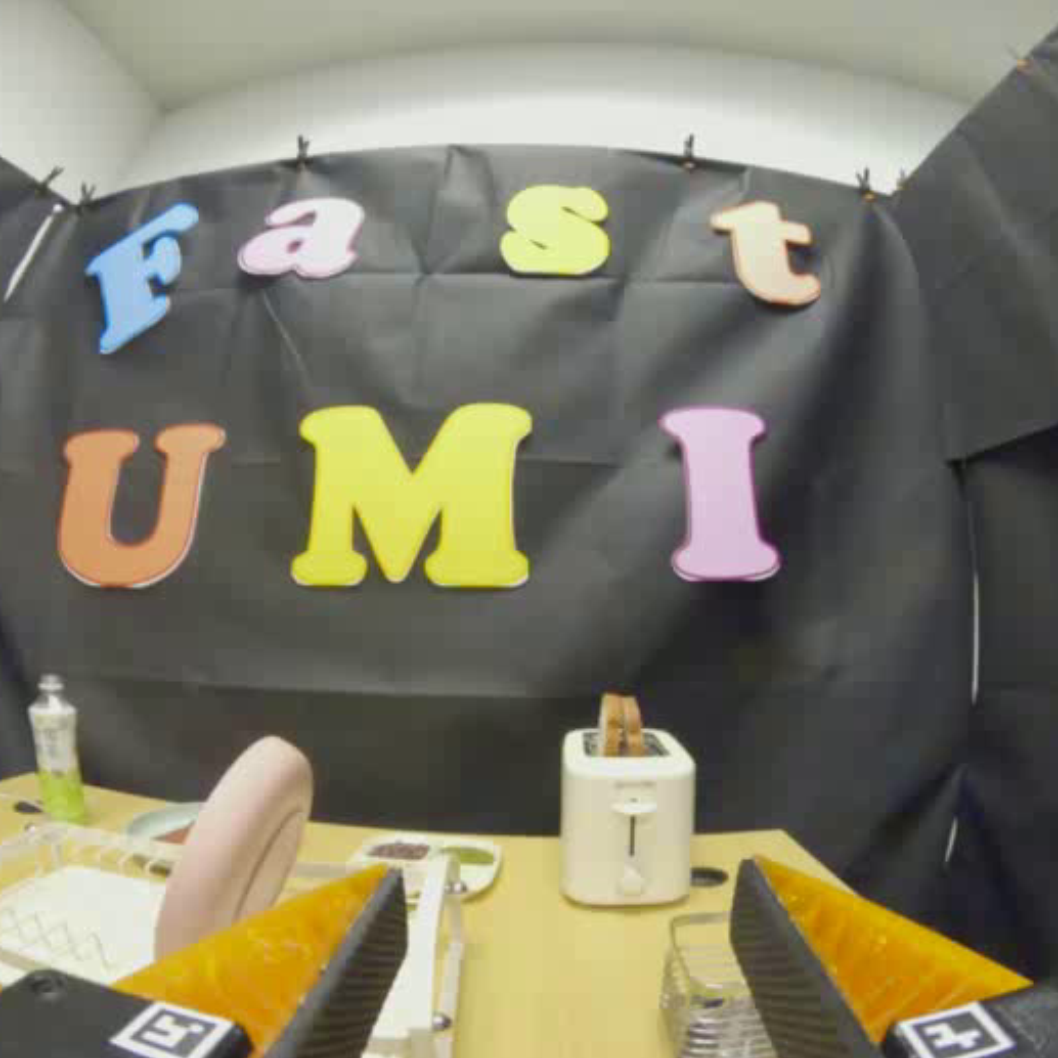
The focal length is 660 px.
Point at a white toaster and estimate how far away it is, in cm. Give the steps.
Location: (627, 797)
Edge pixels: (561, 817), (692, 817)
Size in the image = 692 − 561 = 131 px
True size ≈ 11.7 cm
Depth = focal length × true size ÷ size in the image = 660 × 11.7 ÷ 131 = 58.9 cm
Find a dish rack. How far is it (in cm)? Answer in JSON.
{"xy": [709, 1011], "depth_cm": 27.6}
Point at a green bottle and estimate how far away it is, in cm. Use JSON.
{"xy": [54, 719], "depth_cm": 55.7}
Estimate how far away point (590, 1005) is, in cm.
36.5
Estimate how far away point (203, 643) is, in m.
0.843
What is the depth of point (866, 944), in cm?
9.6
